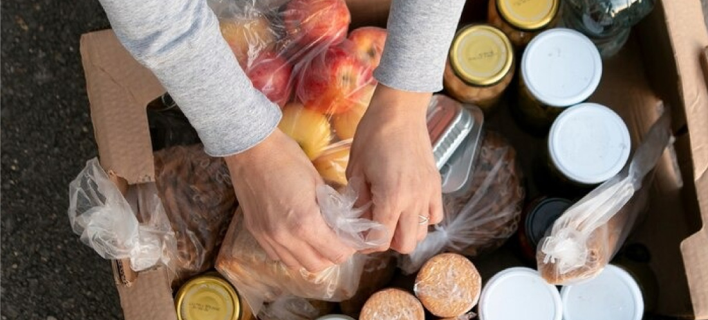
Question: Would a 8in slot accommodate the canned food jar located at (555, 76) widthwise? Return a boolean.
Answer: true

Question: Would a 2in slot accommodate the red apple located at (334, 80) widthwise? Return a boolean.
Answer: false

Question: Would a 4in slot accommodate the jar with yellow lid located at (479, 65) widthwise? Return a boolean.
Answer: true

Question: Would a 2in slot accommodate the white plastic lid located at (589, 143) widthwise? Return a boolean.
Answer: false

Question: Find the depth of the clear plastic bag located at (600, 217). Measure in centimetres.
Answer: around 100.2cm

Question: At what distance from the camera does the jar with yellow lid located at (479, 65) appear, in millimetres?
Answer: around 1056mm

